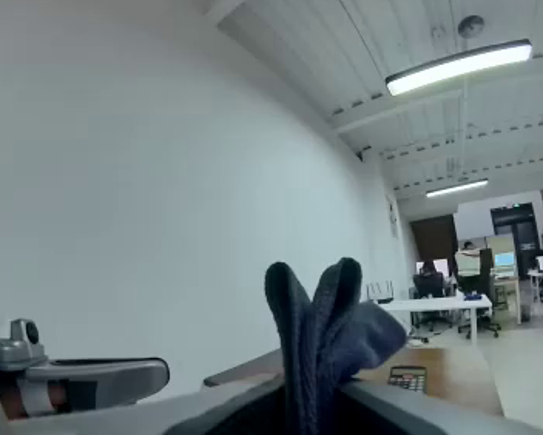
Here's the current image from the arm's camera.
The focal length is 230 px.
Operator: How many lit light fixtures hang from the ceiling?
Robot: Two lit light fixtures hang from the ceiling.
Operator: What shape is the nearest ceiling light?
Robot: Long and narrow, like a bar
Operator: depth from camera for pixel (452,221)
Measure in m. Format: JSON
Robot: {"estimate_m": 3.89}
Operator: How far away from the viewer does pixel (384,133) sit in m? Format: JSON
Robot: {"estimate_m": 2.89}
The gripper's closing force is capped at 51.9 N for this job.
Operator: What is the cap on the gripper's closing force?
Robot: The closing force is capped at 51.9 N.
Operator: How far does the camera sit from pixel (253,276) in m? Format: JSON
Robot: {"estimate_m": 1.22}
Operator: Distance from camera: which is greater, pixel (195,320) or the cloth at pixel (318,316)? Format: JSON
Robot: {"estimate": "pixel (195,320)"}
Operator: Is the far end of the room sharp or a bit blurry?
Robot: The far end of the room looks a bit blurry.
